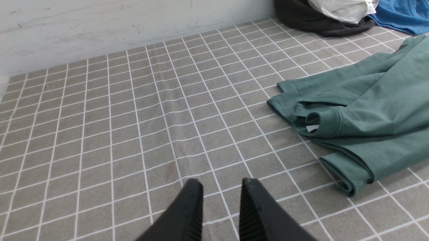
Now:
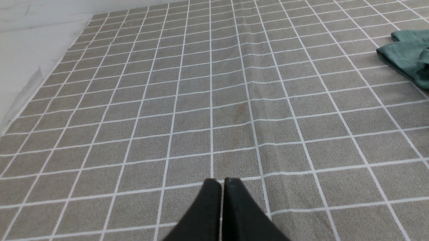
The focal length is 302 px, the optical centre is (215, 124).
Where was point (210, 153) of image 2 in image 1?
[150, 215]
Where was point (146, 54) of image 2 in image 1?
[75, 120]
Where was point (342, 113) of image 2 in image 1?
[246, 162]
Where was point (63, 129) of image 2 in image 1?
[7, 214]
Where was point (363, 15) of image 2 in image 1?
[256, 65]
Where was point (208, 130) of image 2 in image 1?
[145, 192]
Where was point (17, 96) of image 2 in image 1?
out of view
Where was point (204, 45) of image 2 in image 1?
[129, 105]
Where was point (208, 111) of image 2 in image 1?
[142, 174]
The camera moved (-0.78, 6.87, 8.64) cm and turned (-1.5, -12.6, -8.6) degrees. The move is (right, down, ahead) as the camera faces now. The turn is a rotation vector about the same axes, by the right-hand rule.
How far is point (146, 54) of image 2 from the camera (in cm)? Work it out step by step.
In image 1: (75, 120)
Lens distortion: small
Corrected for the turn = (75, 120) rotated by (1.5, 12.6, 8.6) degrees = (151, 98)
Parallax in y = 98 - 54 = 44 px
Pixels from centre = 98 - 124 = -26 px
Depth = (focal length · move down - pixels from centre · move ahead) / parallax = (302 · 6.87 - (-26) · 8.64) / 44 = (2074.74 - (-224.64)) / 44 = 2299.38 / 44 = 52.3 cm
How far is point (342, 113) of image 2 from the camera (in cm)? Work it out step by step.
In image 1: (246, 162)
Lens distortion: small
Corrected for the turn = (246, 162) rotated by (1.5, 12.6, 8.6) degrees = (309, 165)
Parallax in y = 165 - 113 = 52 px
Pixels from centre = 165 - 124 = 41 px
Depth = (focal length · move down - pixels from centre · move ahead) / parallax = (302 · 6.87 - 41 · 8.64) / 52 = (2074.74 - 354.24) / 52 = 1720.5 / 52 = 33.1 cm
